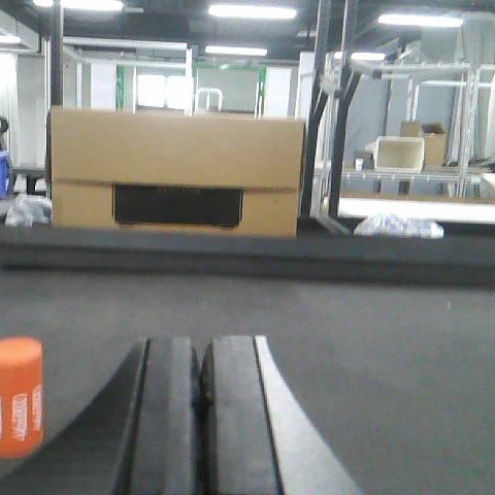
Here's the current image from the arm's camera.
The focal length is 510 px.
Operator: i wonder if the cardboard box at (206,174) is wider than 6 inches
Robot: Yes.
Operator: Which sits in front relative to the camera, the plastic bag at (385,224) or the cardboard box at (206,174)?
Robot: cardboard box
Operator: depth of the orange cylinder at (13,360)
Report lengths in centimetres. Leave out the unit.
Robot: 41.6
